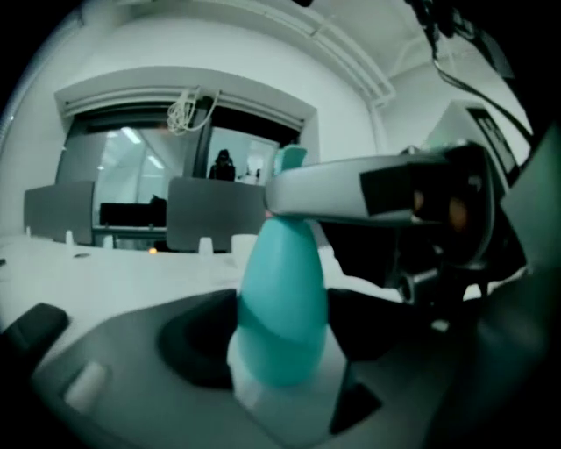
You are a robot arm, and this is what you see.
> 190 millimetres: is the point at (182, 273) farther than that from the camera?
yep
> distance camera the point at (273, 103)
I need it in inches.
30.8
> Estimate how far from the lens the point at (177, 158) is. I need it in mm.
794
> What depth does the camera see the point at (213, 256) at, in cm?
39.5
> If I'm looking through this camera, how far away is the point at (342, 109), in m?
0.997
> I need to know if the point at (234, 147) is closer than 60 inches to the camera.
yep
